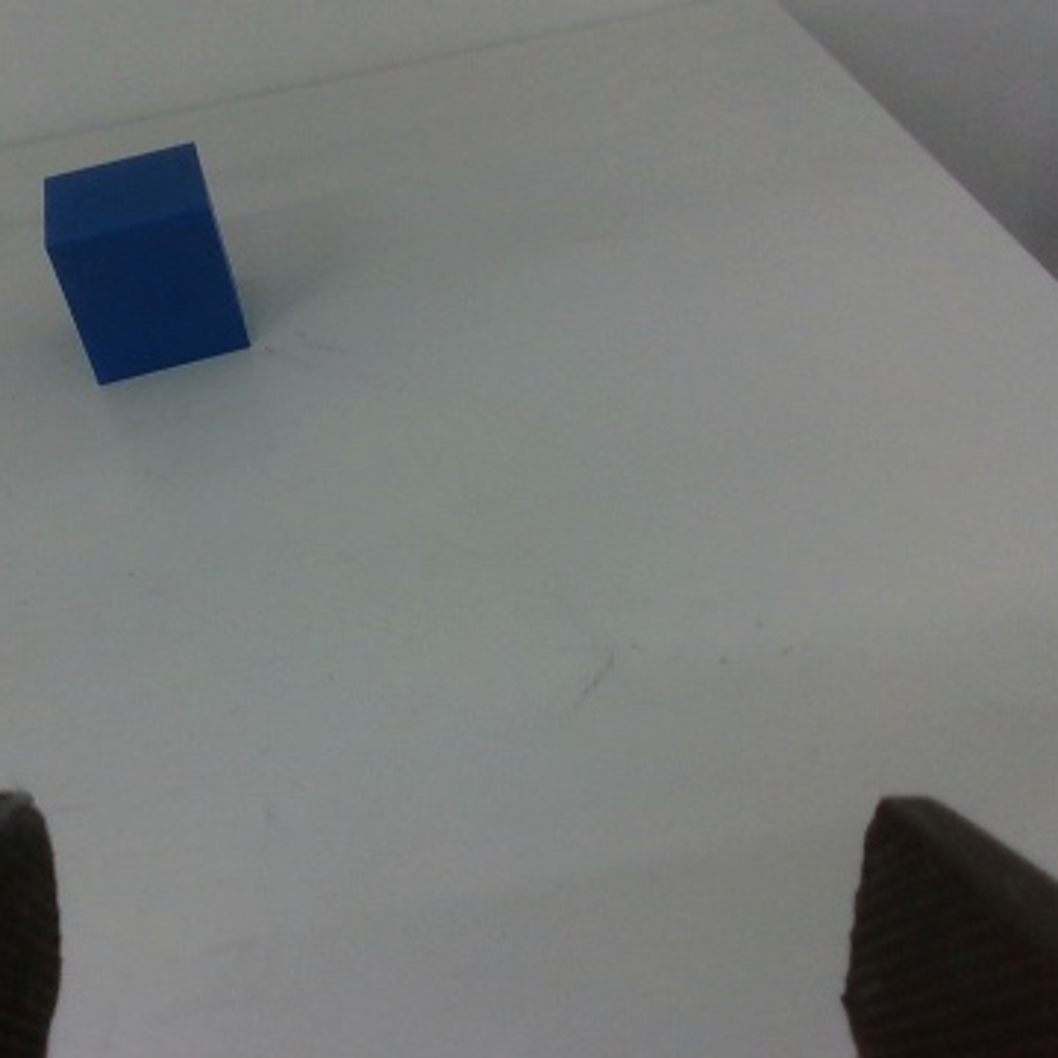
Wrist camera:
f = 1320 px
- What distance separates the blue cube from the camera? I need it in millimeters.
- The camera is 408 mm from the blue cube.
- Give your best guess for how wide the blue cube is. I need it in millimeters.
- About 51 mm across.
